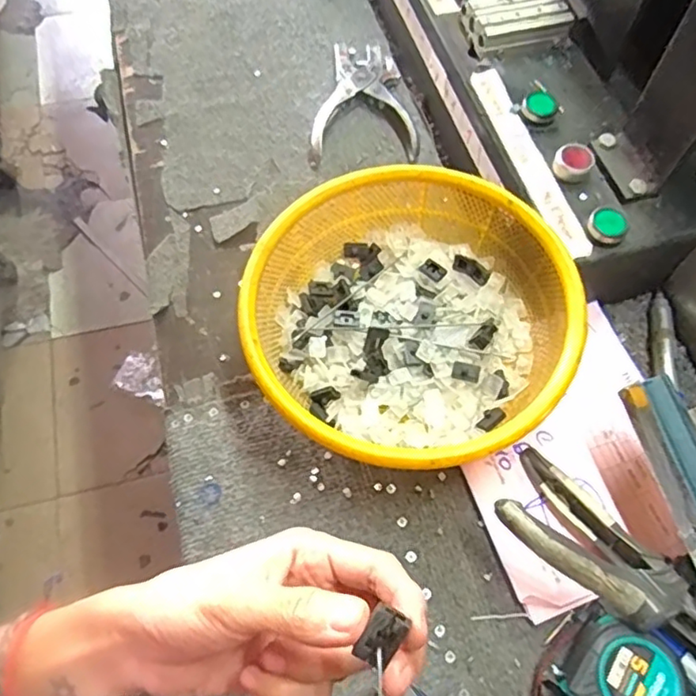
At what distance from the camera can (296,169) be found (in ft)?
1.855

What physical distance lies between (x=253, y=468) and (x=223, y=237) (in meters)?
0.207

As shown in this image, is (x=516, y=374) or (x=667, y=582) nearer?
(x=667, y=582)

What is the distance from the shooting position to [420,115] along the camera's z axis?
591 mm

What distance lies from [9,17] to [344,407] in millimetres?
2198

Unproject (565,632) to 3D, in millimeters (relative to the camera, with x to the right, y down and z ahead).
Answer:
(143, 186, 396)

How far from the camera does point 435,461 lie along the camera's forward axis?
1.203 feet

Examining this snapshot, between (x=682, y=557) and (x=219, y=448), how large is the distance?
32.6 cm

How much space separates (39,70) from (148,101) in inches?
62.59

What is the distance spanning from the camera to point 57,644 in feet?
0.881

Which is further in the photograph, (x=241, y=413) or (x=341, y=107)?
(x=341, y=107)

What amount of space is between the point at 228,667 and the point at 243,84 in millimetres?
545

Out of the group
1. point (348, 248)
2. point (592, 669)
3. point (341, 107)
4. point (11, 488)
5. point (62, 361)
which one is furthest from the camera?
point (62, 361)

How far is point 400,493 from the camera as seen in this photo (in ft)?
1.438

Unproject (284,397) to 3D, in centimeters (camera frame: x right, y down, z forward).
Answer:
(-4.1, 3.2, 39.2)

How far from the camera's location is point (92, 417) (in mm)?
1428

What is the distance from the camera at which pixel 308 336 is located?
0.457m

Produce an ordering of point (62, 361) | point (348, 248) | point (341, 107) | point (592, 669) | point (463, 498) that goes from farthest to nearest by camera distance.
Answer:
point (62, 361)
point (341, 107)
point (348, 248)
point (463, 498)
point (592, 669)

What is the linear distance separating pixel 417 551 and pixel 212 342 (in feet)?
0.741

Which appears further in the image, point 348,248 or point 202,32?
point 202,32

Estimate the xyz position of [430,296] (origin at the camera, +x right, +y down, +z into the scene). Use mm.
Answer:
(65, -40, 475)

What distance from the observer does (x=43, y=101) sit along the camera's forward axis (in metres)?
1.842

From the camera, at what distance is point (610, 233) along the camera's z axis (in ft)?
1.398
